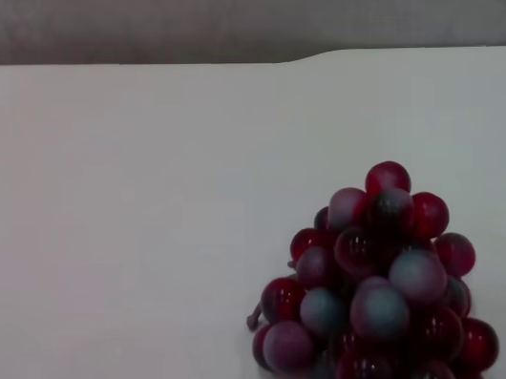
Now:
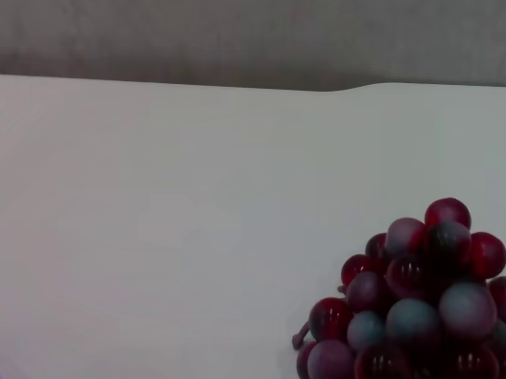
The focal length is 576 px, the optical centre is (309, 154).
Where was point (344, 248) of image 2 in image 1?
[296, 221]
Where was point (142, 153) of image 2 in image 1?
[90, 138]
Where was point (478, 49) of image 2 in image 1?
[426, 10]
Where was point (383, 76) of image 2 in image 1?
[334, 44]
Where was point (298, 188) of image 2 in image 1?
[250, 164]
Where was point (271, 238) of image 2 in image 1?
[223, 216]
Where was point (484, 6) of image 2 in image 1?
out of view
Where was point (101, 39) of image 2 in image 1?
[42, 22]
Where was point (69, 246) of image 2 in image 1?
[17, 239]
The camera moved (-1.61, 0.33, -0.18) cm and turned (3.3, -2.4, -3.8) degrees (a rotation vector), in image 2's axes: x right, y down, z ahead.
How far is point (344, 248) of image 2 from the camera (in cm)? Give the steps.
Same point in image 1: (296, 221)
Lens distortion: small
With the camera's turn undone = (296, 221) rotated by (-3.3, 2.4, 3.8) degrees = (315, 255)
Disparity in x = 315 - 344 = -29 px
Pixels from centre = 315 - 309 = 6 px
Depth = (focal length · move right - pixels from centre · move ahead) / disparity = (576 · (-1.61) - 6 · (-0.18)) / (-29) = (-927.36 - (-1.08)) / (-29) = -926.28 / (-29) = 31.9 cm
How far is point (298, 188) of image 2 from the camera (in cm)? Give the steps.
Same point in image 1: (250, 164)
Lens distortion: small
With the camera's turn undone = (250, 164) rotated by (-3.3, 2.4, 3.8) degrees = (273, 194)
Disparity in x = 273 - 298 = -25 px
Pixels from centre = 273 - 309 = -36 px
Depth = (focal length · move right - pixels from centre · move ahead) / disparity = (576 · (-1.61) - (-36) · (-0.18)) / (-25) = (-927.36 - 6.48) / (-25) = -933.84 / (-25) = 37.4 cm
